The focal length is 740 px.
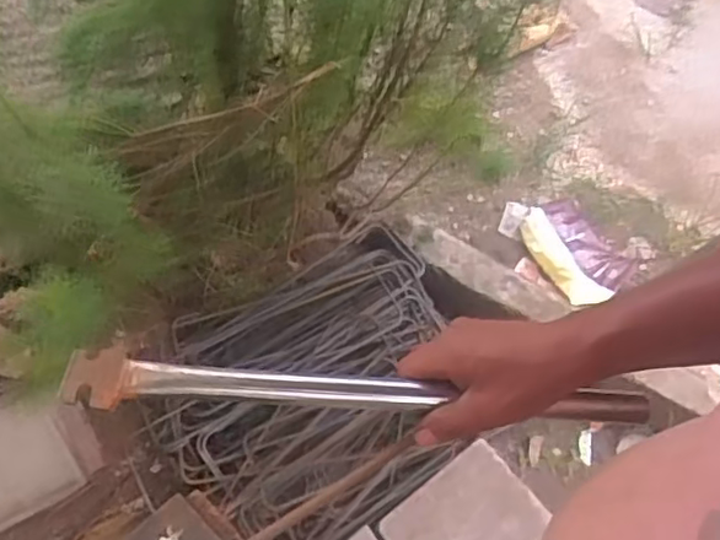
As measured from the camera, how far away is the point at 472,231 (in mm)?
1590

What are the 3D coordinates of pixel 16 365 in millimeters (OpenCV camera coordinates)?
(-442, 123, 947)

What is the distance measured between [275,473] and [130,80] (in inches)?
28.60

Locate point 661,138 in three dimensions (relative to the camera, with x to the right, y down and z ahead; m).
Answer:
(0.743, -0.325, 1.810)

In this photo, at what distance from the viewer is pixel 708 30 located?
1.997m

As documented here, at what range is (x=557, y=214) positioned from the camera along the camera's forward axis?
1.677 metres

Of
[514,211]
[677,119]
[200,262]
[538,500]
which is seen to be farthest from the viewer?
[677,119]

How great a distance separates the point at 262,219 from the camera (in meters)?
1.437

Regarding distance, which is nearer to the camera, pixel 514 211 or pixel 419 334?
pixel 419 334

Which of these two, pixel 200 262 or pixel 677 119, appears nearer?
pixel 200 262

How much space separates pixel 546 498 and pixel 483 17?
1187 mm

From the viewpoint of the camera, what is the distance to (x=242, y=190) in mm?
1420

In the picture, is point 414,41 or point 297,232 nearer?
point 297,232

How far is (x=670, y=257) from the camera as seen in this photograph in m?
1.640

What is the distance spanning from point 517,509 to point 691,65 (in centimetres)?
130.6

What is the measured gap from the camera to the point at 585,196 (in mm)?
1701

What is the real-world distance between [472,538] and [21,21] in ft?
3.657

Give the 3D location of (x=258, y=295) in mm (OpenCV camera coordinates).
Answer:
(-195, 48, 1414)

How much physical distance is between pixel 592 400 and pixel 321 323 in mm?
948

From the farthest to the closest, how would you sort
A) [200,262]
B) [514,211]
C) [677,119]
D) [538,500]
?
1. [677,119]
2. [514,211]
3. [200,262]
4. [538,500]

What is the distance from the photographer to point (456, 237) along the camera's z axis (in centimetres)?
155.3

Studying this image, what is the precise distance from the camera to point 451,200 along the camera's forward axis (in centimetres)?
160.6

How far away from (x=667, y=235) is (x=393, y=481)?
843 mm
